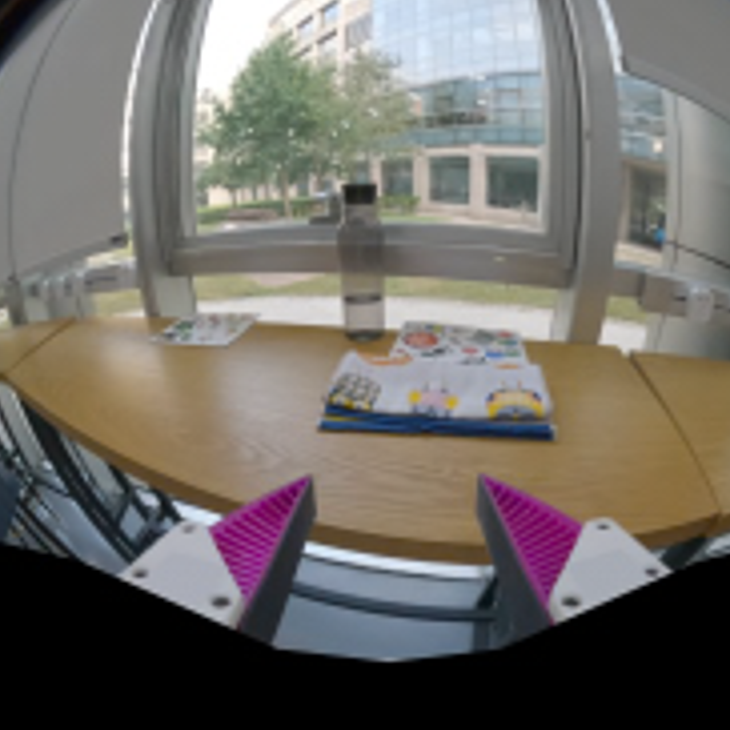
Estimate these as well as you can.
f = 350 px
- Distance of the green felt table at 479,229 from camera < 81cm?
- No green felt table in view, so I can't say.
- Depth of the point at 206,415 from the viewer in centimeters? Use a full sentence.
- Relative to the camera, the point at 206,415 sits at a depth of 41.1cm.
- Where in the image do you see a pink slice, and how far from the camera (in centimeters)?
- This image doesn't seem to have a pink slice in it.
